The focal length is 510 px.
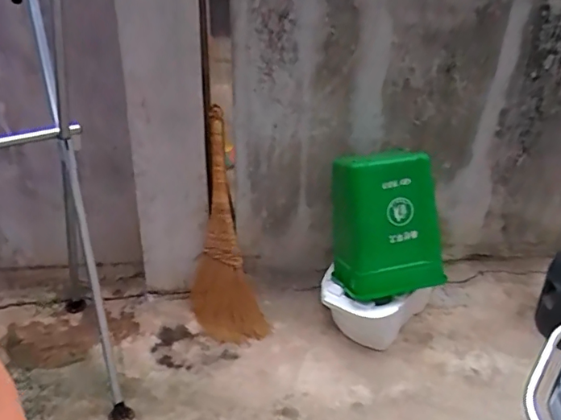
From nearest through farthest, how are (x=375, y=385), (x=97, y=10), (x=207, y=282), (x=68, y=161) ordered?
(x=68, y=161), (x=97, y=10), (x=375, y=385), (x=207, y=282)

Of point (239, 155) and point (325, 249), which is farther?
point (325, 249)

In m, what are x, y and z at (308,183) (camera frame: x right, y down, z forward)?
(0.106, -0.099, 1.948)

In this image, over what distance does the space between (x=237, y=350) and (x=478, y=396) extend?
0.806 m

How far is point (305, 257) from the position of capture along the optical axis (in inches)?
84.70

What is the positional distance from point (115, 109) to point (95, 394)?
91.0 centimetres

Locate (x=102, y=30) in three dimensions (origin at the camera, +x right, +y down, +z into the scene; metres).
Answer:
(-0.526, -0.531, 1.518)

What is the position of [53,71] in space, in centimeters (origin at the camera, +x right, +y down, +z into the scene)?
(-58.6, -35.9, 132.5)

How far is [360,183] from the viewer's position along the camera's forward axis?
1.715m

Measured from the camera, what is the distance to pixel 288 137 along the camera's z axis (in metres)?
1.846

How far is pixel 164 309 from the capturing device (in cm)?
194.3

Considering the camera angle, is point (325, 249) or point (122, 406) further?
point (325, 249)

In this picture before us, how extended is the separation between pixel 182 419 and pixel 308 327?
59.0cm

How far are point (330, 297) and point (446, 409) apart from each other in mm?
504

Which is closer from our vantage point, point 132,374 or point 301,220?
point 132,374

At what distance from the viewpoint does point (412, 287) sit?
5.689ft

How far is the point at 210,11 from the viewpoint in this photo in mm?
1594

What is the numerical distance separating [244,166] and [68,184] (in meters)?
0.636

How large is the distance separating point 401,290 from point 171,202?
85.0 cm

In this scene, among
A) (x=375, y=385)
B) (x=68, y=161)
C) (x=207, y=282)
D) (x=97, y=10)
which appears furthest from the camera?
(x=207, y=282)

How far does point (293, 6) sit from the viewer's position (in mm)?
1614

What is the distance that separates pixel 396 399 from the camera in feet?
5.293

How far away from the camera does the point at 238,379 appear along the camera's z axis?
171.0 centimetres
